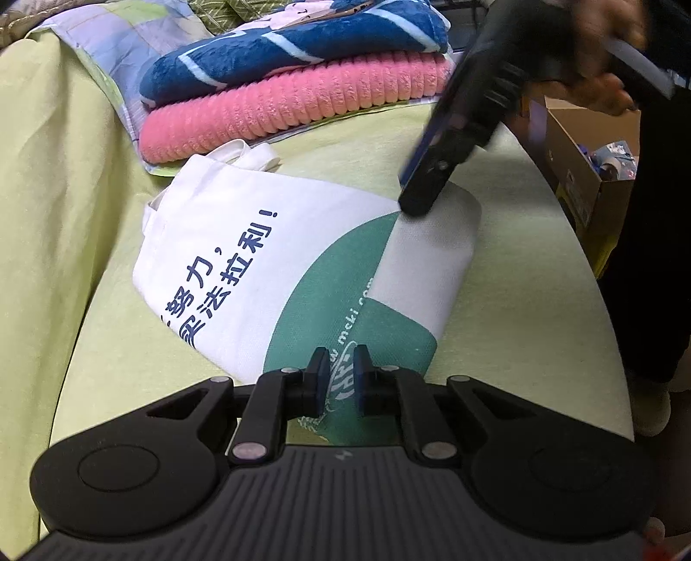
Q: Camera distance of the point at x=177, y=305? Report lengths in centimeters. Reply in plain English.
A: Its depth is about 24.5 cm.
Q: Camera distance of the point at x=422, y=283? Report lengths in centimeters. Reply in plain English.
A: It's about 18.2 cm away.
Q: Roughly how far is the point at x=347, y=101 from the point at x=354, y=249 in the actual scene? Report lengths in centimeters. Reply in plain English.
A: Looks like 28.7 cm.
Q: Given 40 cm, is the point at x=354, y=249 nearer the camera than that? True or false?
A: True
